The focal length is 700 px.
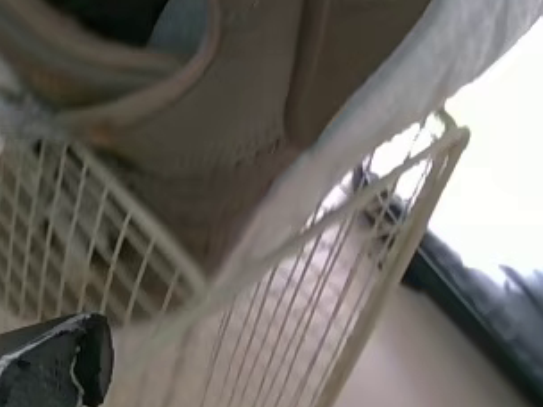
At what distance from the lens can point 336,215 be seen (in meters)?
0.204

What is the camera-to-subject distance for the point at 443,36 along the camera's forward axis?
0.182 meters

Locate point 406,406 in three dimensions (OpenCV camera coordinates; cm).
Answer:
(8.6, 13.1, 43.7)

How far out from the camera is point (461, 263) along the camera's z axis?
53.4 centimetres

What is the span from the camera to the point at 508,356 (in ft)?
1.551

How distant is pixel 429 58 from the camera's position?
184 millimetres

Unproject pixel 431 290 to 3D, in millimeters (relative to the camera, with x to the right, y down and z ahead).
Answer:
(122, 68, 534)

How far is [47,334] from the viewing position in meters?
0.089

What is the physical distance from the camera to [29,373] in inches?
3.14

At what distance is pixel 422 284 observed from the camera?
54.3 centimetres

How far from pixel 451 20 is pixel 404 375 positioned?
32.7cm

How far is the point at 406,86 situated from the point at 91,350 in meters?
0.119

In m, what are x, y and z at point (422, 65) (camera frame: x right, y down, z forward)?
(0.039, -0.036, 0.185)

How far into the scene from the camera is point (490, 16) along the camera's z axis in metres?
0.188
